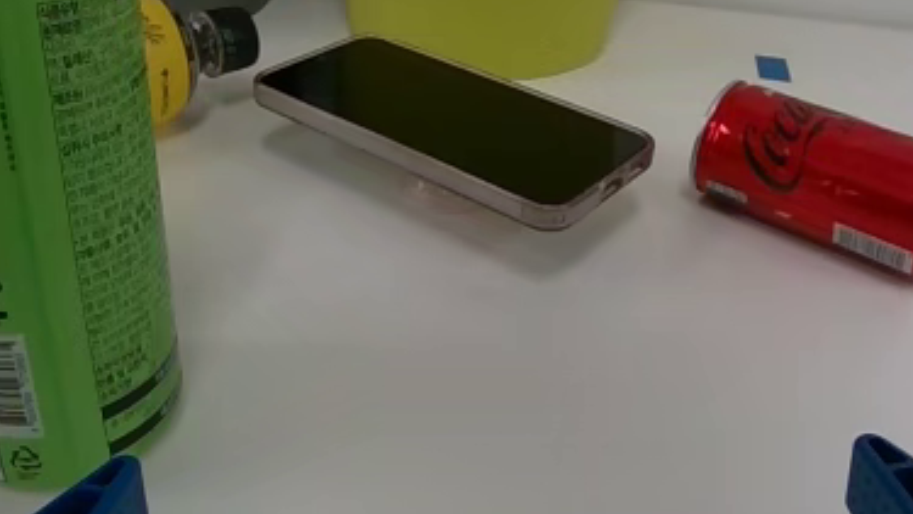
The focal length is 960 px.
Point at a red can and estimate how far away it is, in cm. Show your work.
Location: (838, 176)
Endpoints: (809, 241), (855, 118)
Span in the image = sqrt((855 - 809)^2 + (241 - 118)^2) = 131 px
True span ≈ 5.3 cm
Depth = focal length * true span / span in the image = 960 * 5.3 / 131 = 38.8 cm
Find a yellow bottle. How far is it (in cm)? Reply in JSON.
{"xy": [176, 54], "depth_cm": 41.7}
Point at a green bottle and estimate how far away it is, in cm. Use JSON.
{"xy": [27, 101], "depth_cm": 20.1}
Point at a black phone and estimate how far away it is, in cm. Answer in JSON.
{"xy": [456, 125], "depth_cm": 39.0}
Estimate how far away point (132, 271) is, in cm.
24.2
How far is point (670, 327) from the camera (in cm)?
34.4
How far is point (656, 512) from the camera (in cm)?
26.9
